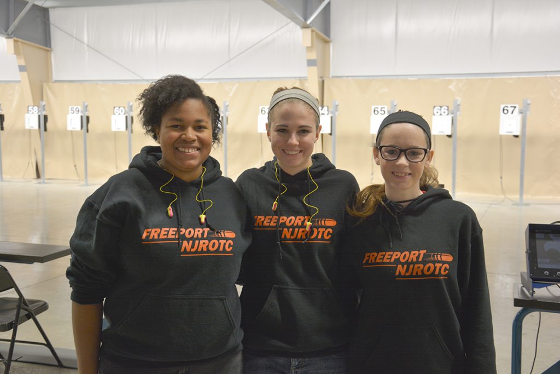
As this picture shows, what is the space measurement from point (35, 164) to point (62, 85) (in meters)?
1.99

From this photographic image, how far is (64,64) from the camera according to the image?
11523mm

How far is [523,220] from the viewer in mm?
6746

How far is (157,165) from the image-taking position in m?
1.44

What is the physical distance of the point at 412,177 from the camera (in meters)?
1.53

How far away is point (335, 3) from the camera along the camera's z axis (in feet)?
32.9

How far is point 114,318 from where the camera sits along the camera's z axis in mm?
1380

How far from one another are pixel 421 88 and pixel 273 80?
305 centimetres

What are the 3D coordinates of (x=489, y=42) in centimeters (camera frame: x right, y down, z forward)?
(402, -277, 925)

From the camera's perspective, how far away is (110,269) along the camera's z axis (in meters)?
1.37

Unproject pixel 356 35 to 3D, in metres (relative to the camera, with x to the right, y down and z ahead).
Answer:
(1.58, -3.15, 10.00)

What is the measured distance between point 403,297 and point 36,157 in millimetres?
11713

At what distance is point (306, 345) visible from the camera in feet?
4.75

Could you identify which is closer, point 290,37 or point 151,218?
point 151,218

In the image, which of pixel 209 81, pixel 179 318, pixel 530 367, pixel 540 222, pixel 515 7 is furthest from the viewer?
pixel 209 81

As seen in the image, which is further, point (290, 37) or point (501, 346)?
point (290, 37)

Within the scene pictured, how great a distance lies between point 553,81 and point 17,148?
11.6 metres

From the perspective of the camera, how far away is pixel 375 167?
32.1 ft

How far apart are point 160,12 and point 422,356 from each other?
36.0 ft

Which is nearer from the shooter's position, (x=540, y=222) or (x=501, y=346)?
(x=501, y=346)

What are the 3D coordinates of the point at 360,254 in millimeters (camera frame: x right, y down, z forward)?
(252, 211, 1513)

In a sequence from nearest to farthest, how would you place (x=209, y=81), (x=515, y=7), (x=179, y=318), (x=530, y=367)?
(x=179, y=318) → (x=530, y=367) → (x=515, y=7) → (x=209, y=81)

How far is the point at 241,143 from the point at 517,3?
19.7ft
